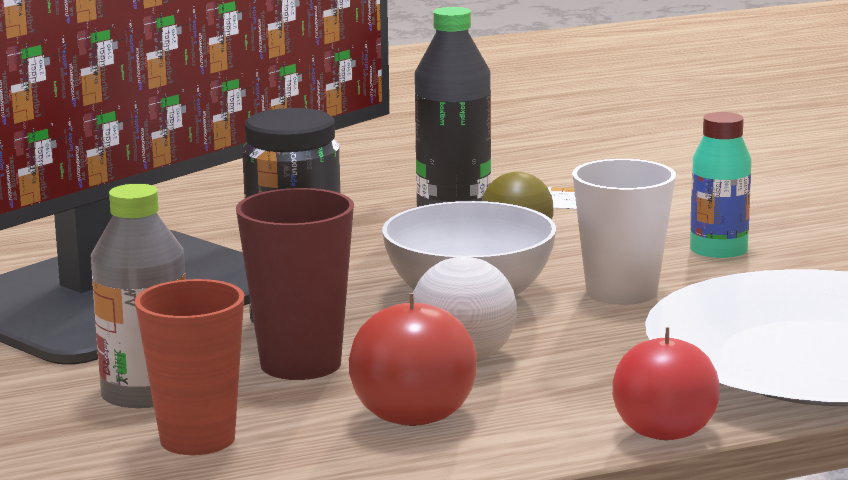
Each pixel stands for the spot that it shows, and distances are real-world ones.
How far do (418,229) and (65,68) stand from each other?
0.29 m

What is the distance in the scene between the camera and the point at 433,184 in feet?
5.30

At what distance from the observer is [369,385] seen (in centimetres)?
121.1

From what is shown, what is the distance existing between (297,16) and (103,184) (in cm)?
21.3

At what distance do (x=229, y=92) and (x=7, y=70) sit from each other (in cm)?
20.4

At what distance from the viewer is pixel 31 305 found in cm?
141.9

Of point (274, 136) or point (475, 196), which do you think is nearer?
point (274, 136)

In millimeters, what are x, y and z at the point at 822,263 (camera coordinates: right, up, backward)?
(300, -18, -1507)

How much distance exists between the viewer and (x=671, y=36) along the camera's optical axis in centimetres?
220.6

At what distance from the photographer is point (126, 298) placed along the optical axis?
124.7cm

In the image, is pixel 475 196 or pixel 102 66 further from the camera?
pixel 475 196

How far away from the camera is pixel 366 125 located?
1.89 m

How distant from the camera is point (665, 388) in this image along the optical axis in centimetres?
118.2

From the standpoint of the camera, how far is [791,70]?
2.06 meters

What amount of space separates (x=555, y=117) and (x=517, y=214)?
434 mm

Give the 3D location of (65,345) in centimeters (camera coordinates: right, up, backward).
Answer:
(-24.1, -7.1, -134.7)

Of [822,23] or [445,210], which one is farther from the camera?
[822,23]
